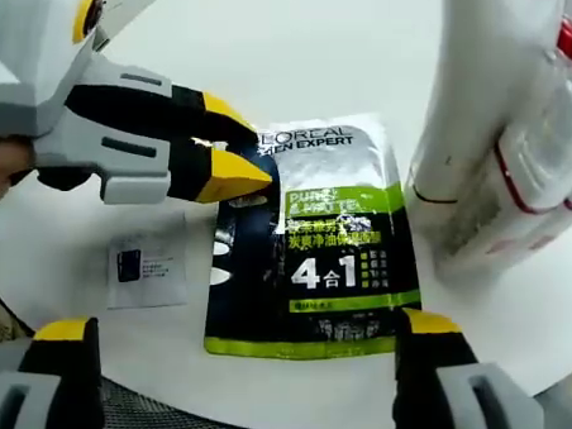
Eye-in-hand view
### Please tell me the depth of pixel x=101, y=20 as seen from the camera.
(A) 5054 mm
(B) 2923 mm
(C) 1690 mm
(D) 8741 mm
C

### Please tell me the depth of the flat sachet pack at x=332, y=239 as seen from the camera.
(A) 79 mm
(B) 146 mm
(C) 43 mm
B

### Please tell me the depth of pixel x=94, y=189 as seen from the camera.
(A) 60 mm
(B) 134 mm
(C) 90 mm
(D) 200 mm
D

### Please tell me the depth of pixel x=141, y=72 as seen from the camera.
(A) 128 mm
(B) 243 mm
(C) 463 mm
A

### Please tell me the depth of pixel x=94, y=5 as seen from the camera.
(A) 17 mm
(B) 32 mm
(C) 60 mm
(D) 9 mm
C

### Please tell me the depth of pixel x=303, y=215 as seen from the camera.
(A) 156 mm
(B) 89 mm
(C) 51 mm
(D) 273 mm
A

